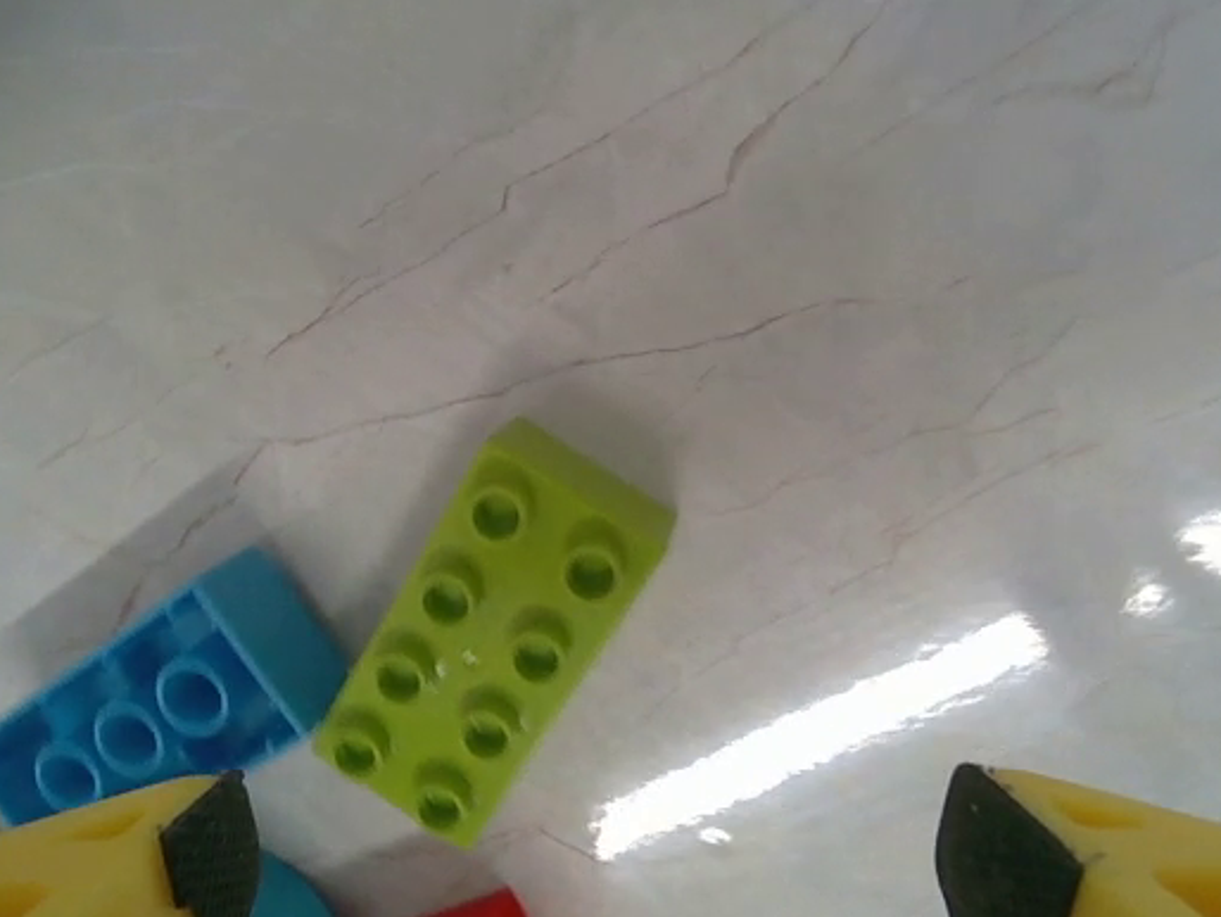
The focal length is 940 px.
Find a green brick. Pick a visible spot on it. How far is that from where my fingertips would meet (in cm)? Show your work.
Where the fingertips would meet: at (595, 821), depth: about 9.3 cm
Green brick: at (547, 542), depth: about 13.7 cm
Ahead = object depth - fingertip depth = 13.7 - 9.3 = 4.4 cm
Right of the fingertips: about -0.6 cm
Down from the fingertips: about -2.4 cm
Straight-line distance = sqrt(ahead^2 + right^2 + down^2) = sqrt(4.4^2 + (-0.6)^2 + (-2.4)^2) = 5.0 cm
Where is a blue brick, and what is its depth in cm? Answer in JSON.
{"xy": [224, 678], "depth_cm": 15.0}
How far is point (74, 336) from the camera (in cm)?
16.6
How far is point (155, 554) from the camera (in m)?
0.174
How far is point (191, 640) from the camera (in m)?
0.153
